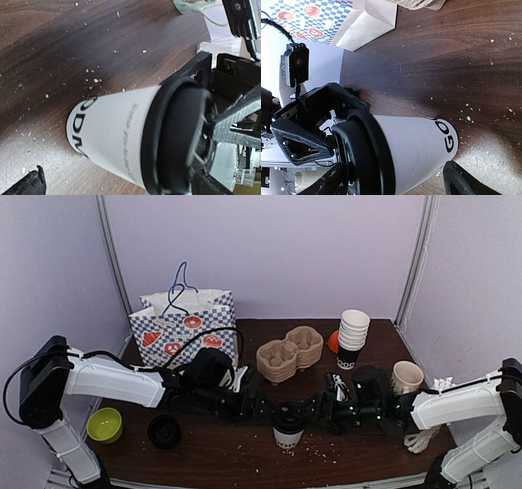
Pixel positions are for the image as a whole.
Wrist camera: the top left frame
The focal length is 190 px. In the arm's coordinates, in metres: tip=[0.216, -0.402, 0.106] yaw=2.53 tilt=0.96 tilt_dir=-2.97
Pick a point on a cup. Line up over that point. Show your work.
Cup: at (111, 134)
Spot straight below the gripper: (46, 155)
Gap right in the picture ≈ 0.018 m
Gap up in the picture ≈ 0.025 m
Picture right, in the arm's axes = (cos(yaw), sin(yaw)) = (cos(2.53), sin(2.53)) = (-0.819, 0.574)
Picture up, in the arm's axes = (-sin(yaw), cos(yaw)) = (-0.574, -0.819)
Move = gap right × picture right + gap up × picture up = 0.018 × (-0.819, 0.574) + 0.025 × (-0.574, -0.819) = (-0.029, -0.010) m
Target = tip + move = (0.216, -0.402) + (-0.029, -0.010) = (0.187, -0.412) m
Distance to move = √((-0.029)² + (-0.010)²) = 0.031 m
Lined up to begin with (within 0.02 m)? 0.031 ≥ 0.02, so no
